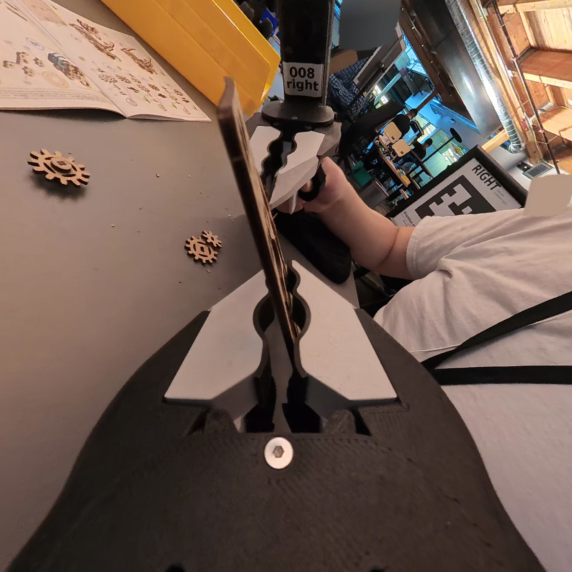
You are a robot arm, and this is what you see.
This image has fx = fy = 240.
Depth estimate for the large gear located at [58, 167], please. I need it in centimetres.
15.4 cm or so.
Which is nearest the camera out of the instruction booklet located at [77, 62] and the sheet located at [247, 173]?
That would be the sheet.
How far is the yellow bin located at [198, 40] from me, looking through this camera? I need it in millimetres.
It's 343 mm away.
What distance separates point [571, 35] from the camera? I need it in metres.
Maybe 3.423 m.
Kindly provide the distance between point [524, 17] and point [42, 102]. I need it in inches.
Around 268.3 in.
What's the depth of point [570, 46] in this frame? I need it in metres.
I'd say 3.552 m.
